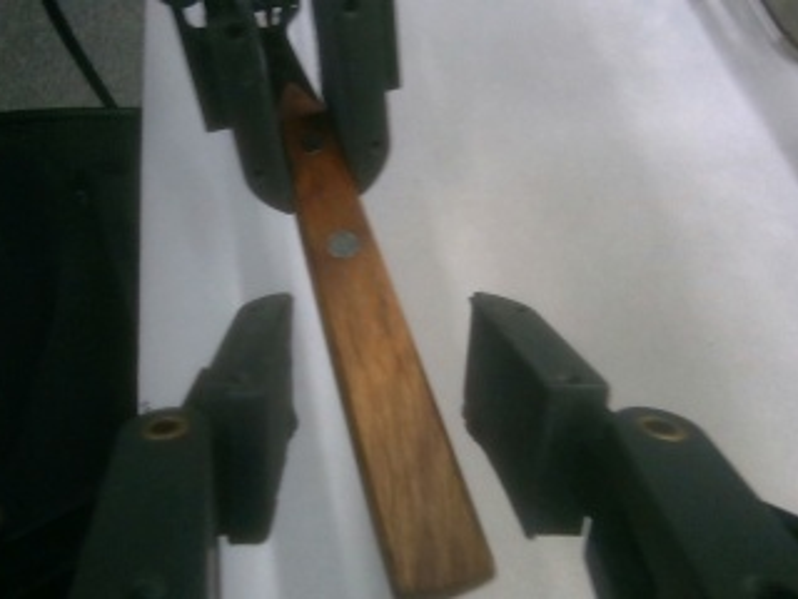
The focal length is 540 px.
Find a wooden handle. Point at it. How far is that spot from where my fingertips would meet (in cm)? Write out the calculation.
Where the fingertips would meet: at (376, 331), depth ≈ 11.2 cm
Wooden handle: at (432, 537), depth ≈ 7.9 cm
Ahead = object depth - fingertip depth = 7.9 - 11.2 = -3.3 cm
Right of the fingertips ≈ 0.6 cm
Down from the fingertips ≈ 2.8 cm
Straight-line distance = √(ahead² + right² + down²) = √((-3.3)² + 0.6² + 2.8²) = 4.4 cm
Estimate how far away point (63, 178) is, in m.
0.229
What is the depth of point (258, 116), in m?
0.102
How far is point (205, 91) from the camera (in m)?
0.101
